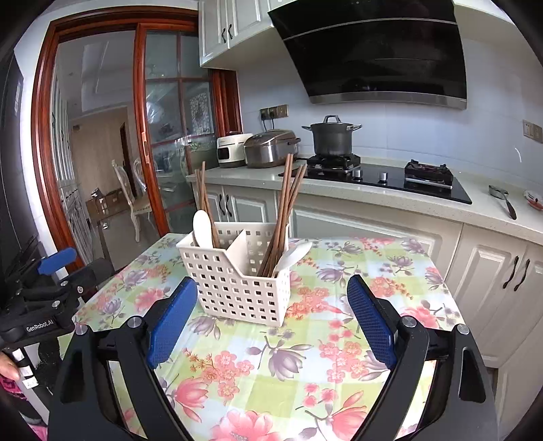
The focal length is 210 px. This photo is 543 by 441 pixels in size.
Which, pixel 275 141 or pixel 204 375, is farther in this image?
pixel 275 141

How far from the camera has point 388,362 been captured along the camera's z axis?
62mm

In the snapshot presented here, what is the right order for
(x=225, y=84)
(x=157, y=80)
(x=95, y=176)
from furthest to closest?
(x=95, y=176), (x=225, y=84), (x=157, y=80)

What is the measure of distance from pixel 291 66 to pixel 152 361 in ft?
5.175

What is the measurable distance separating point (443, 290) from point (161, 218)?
1.573m

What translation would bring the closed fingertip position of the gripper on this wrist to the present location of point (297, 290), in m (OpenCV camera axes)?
(0.046, 0.091, 0.256)

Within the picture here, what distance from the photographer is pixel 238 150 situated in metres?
1.308

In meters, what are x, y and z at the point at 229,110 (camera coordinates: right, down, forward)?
(-0.373, -0.981, 1.585)

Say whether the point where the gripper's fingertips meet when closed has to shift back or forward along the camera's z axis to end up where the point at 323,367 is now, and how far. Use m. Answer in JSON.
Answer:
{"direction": "forward", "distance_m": 0.101}

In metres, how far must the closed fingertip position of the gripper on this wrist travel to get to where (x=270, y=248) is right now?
0.179

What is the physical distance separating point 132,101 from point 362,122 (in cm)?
504.3

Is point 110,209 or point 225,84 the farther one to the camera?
point 110,209

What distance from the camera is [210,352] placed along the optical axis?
0.872 feet

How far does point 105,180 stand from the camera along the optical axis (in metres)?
4.145

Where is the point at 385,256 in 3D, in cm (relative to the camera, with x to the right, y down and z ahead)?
(26.9, 7.8, 44.5)

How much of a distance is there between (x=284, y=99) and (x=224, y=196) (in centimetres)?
82.2

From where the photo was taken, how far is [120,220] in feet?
11.111

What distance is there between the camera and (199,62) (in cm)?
116.9

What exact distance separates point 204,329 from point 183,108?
1602 mm

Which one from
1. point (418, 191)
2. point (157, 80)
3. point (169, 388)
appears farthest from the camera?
point (157, 80)

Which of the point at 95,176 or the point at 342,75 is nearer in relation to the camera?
the point at 342,75

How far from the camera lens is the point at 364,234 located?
2.297ft

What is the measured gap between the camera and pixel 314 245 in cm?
53.2

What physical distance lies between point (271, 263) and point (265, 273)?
0.72 inches

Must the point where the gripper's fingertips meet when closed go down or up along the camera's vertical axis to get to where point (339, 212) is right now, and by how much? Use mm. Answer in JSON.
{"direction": "up", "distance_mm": 77}

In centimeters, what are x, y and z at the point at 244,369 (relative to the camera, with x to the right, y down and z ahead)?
(-4.0, 20.3, 23.9)

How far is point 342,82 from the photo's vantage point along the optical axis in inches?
34.61
